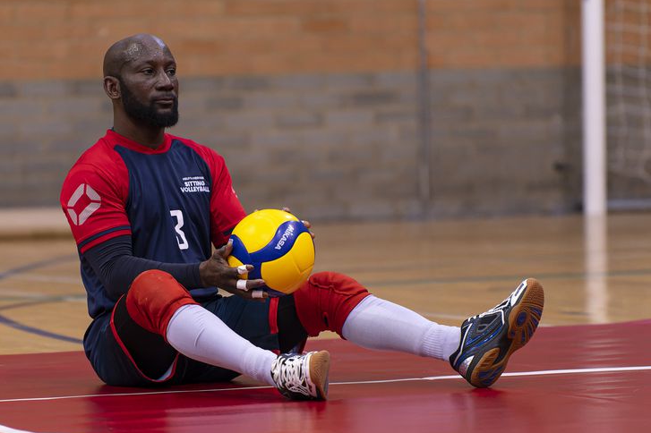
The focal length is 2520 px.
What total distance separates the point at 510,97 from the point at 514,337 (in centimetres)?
1911

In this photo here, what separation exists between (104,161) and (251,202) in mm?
17344

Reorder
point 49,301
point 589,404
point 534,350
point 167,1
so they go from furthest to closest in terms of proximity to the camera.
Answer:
point 167,1, point 49,301, point 534,350, point 589,404

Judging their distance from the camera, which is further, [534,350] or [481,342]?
[534,350]

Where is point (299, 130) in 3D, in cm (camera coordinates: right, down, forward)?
(-27, -89, 2612)

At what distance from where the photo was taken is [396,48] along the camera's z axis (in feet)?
86.5

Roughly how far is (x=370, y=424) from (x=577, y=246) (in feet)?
42.6

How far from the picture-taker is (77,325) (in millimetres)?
12337

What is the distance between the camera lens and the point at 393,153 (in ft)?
86.7

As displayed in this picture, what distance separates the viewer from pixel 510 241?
69.5ft

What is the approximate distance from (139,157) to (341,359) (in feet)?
4.66

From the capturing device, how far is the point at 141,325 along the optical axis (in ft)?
25.8

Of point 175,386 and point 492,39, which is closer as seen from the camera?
point 175,386

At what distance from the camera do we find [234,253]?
786 cm

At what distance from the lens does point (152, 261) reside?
8.08 metres

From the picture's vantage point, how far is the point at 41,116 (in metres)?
25.3

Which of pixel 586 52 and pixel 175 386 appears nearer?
pixel 175 386

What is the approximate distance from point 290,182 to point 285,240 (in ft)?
59.3

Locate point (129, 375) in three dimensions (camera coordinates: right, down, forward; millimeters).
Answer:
(-648, 525, 8333)

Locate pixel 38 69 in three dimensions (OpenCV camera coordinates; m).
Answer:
(-2.86, -1.47, 25.18)

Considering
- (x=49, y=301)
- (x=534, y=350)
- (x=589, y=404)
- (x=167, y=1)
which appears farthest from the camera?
(x=167, y=1)

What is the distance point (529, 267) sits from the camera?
56.2 ft

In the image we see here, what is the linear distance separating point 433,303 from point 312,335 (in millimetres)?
4996
